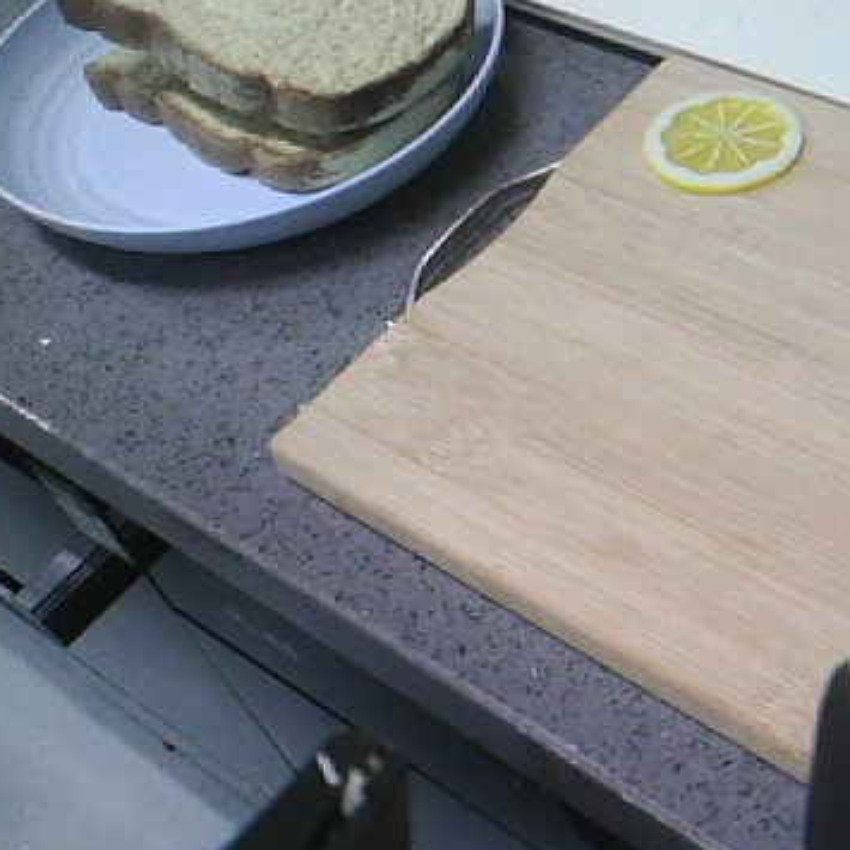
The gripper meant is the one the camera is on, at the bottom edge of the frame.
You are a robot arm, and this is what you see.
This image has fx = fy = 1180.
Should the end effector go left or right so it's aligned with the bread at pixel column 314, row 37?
left

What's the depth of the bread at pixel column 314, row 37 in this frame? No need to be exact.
450 mm

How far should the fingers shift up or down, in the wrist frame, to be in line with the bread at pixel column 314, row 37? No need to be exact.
73 mm up

